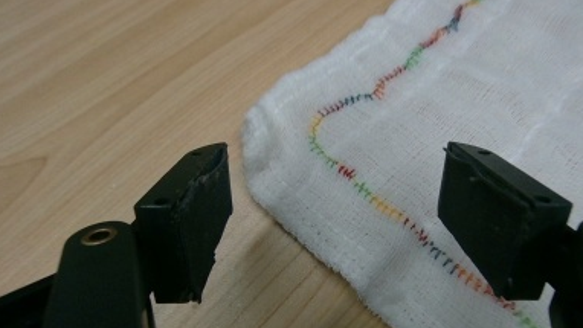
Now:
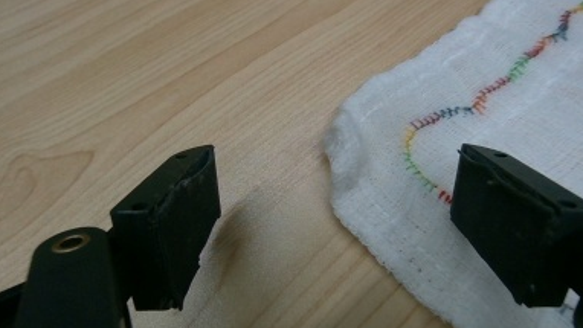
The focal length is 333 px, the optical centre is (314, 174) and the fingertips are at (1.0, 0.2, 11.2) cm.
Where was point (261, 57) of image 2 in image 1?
[193, 65]
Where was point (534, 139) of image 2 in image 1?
[423, 117]
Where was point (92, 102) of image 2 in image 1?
[45, 116]
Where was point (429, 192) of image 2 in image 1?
[330, 168]
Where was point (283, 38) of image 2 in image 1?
[212, 48]
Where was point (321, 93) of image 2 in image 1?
[243, 93]
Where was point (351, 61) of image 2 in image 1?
[271, 63]
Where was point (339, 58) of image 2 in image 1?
[261, 61]
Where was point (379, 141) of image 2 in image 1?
[289, 128]
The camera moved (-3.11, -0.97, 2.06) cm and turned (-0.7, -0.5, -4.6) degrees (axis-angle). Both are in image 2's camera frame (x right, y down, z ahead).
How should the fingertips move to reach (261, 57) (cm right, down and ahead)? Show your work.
Match in image 1: (193, 65)
Lens distortion: small
With the camera's turn undone = (193, 65) rotated by (0.7, 0.5, 4.6) degrees = (205, 52)
Parallax in x = 205 - 261 = -56 px
Pixels from centre = 205 - 314 = -109 px
Depth = (focal length · move right - pixels from centre · move ahead) / parallax = (333 · (-3.11) - (-109) · 2.06) / (-56) = (-1035.63 - (-224.54)) / (-56) = -811.09 / (-56) = 14.5 cm
Right of the camera = (x - centre x) · depth / focal length = (261 - 314) · 14.5 / 333 = -2.3 cm
Down from the camera = (y - centre y) · depth / focal length = (57 - 174) · 14.5 / 333 = -5.1 cm
From the fingertips = (right, down, depth) - fingertips = (-2.3, -5.1, 14.5) - (1.0, 0.2, 11.2) = (-3.3, -5.3, 3.3) cm
If I closed now, would that point be between the fingertips? no
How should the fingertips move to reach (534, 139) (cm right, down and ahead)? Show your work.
Match in image 1: (423, 117)
Lens distortion: small
With the camera's turn undone = (423, 117) rotated by (0.7, 0.5, 4.6) degrees = (431, 122)
Parallax in x = 431 - 534 = -103 px
Pixels from centre = 431 - 314 = 117 px
Depth = (focal length · move right - pixels from centre · move ahead) / parallax = (333 · (-3.11) - 117 · 2.06) / (-103) = (-1035.63 - 241.02) / (-103) = -1276.65 / (-103) = 12.4 cm
Right of the camera = (x - centre x) · depth / focal length = (534 - 314) · 12.4 / 333 = 8.2 cm
Down from the camera = (y - centre y) · depth / focal length = (139 - 174) · 12.4 / 333 = -1.3 cm
From the fingertips = (right, down, depth) - fingertips = (8.2, -1.3, 12.4) - (1.0, 0.2, 11.2) = (7.2, -1.5, 1.2) cm
If I closed now, would that point be between the fingertips? no
